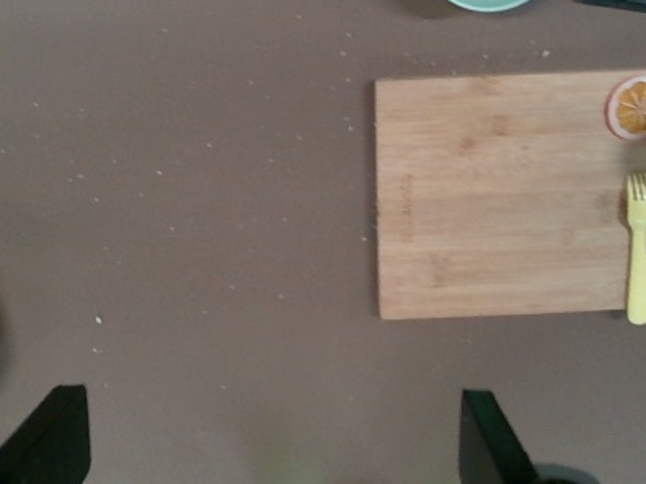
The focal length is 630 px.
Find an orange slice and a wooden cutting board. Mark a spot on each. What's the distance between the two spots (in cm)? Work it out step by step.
Orange slice: pixel (638, 106), depth ≈ 55.3 cm
Wooden cutting board: pixel (501, 168), depth ≈ 57.5 cm
Difference in the image plane ≈ 12.8 cm
Depth difference = 57.5 - 55.3 = 2.2 cm
Total distance = √(difference in the image plane² + depth difference²) = √(12.8² + 2.2²) = 13.0 cm
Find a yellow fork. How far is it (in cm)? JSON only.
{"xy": [641, 209], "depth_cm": 57.4}
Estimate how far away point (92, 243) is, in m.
0.617
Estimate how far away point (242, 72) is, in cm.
56.3
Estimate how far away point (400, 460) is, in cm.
69.3
